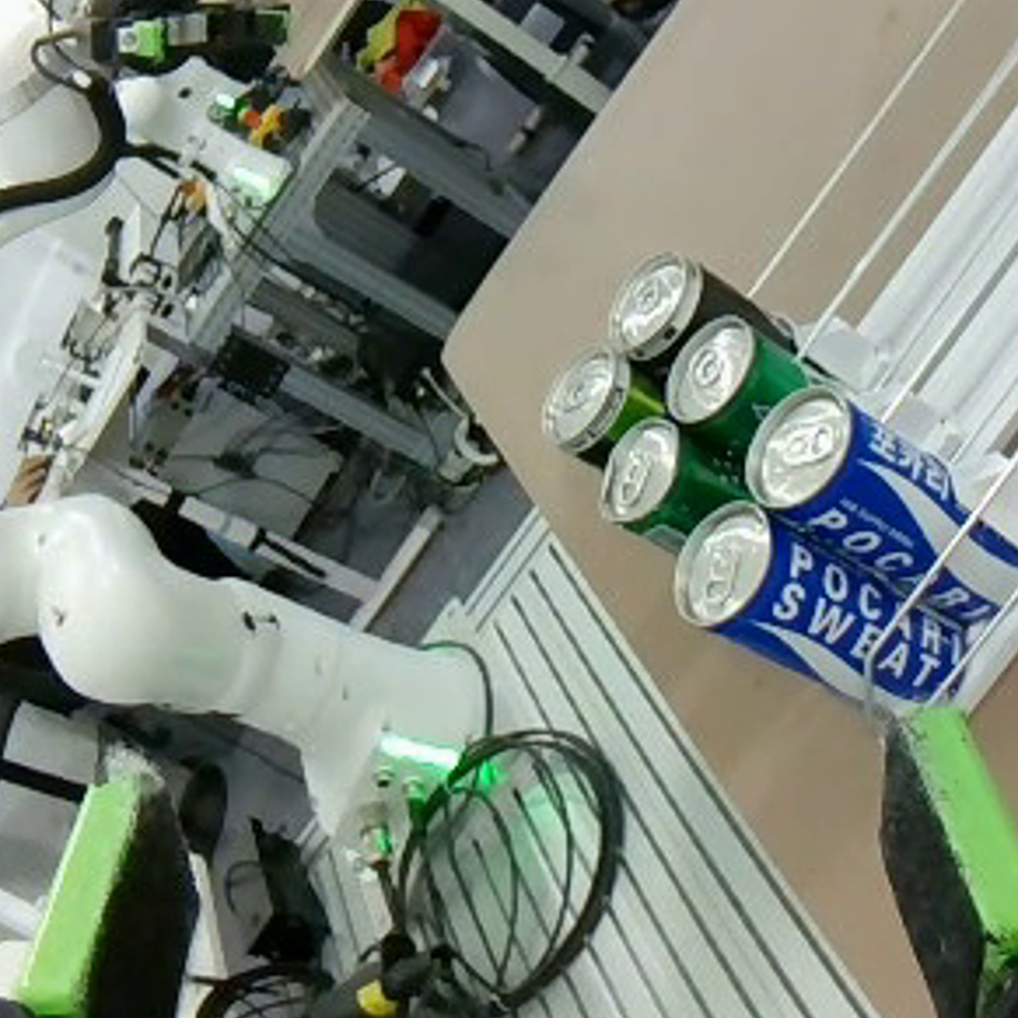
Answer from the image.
Would nudging the camera leftward bring the blue Pocari Sweat can @ (837, 477) closer to the middle of the view?
Answer:
no
After a horizontal flip (left swapped with right), which half of the image would the green can @ (736, 376) be in, left or right?
Answer:
left
Where should a text box go to avoid covering the green can @ (736, 376), left or right?
Answer:
left
